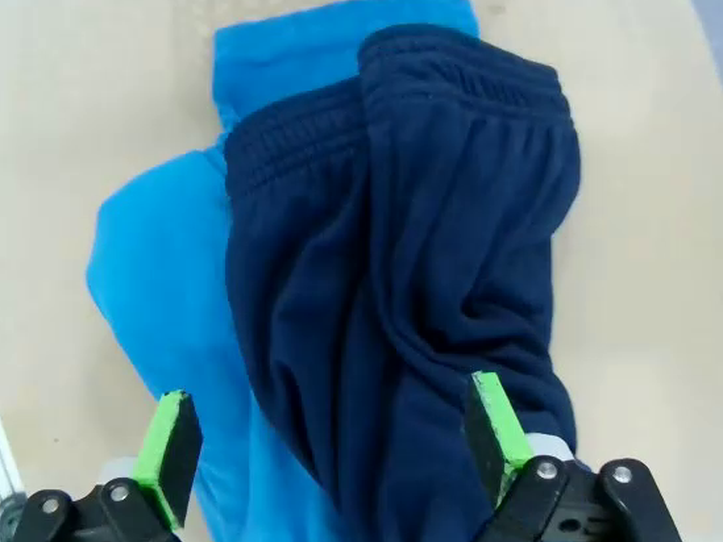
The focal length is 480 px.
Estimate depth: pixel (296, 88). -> I'd say 26.8 cm.
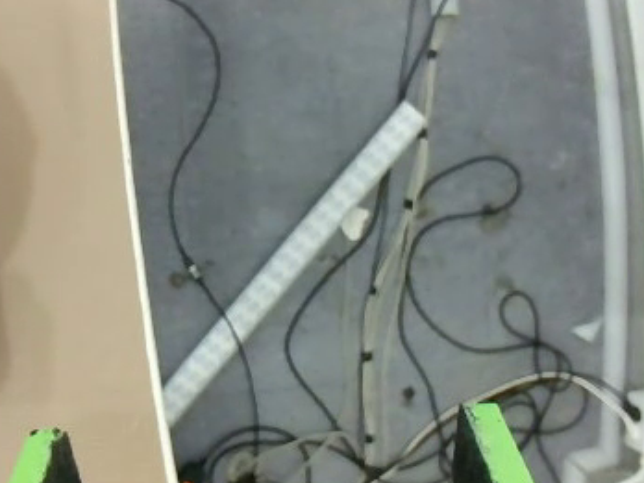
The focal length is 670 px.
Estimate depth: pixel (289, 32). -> I'd say 128.3 cm.
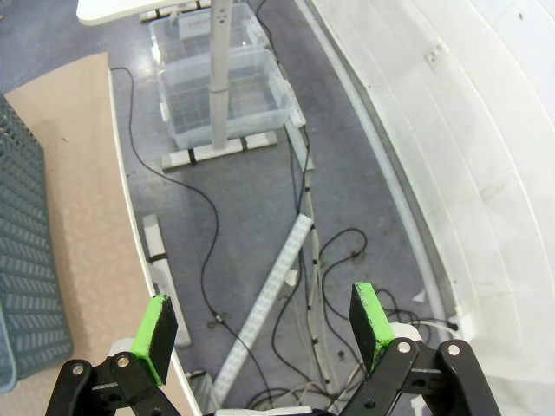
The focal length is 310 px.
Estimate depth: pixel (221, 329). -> I'd say 114.7 cm.
